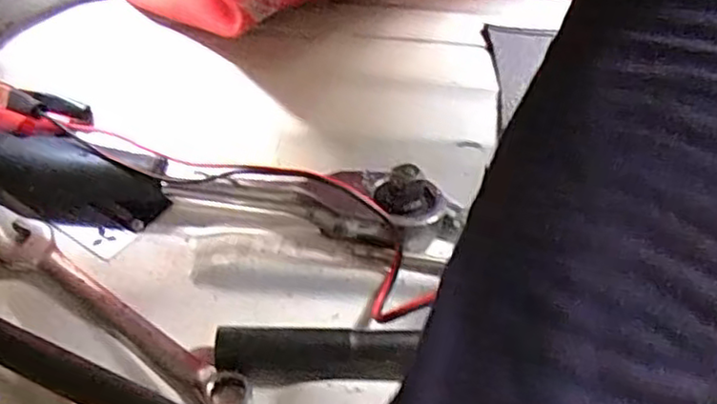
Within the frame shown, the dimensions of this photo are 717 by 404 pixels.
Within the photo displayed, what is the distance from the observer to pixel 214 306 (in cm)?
30.5

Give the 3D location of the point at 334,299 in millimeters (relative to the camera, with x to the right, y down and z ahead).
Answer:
(-11, 45, 311)

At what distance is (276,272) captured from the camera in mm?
317

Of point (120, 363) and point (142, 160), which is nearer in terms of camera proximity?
point (120, 363)

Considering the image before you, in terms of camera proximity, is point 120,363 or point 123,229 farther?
point 123,229

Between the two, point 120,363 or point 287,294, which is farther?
point 287,294

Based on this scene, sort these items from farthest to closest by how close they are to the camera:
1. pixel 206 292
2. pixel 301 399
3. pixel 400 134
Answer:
1. pixel 400 134
2. pixel 206 292
3. pixel 301 399

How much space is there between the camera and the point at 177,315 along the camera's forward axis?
0.299 metres

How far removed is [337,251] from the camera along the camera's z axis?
324mm

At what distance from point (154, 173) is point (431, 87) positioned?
0.162 metres

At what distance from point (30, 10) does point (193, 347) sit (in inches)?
9.81

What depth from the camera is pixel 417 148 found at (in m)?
0.362

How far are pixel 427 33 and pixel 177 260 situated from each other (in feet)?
0.680

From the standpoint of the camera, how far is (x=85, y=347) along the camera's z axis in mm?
285

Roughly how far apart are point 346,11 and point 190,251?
18.5cm

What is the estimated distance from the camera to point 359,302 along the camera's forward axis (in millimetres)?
311

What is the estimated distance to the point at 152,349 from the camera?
0.280 m

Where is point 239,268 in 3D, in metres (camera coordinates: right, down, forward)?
(-0.056, 0.031, 0.318)

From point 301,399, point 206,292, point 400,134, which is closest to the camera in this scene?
point 301,399

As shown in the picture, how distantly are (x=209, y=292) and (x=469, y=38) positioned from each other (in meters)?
0.225

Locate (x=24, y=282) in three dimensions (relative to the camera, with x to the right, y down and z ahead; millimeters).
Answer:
(-150, 36, 297)

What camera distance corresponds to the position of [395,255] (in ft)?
1.037

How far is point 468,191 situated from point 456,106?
59 millimetres
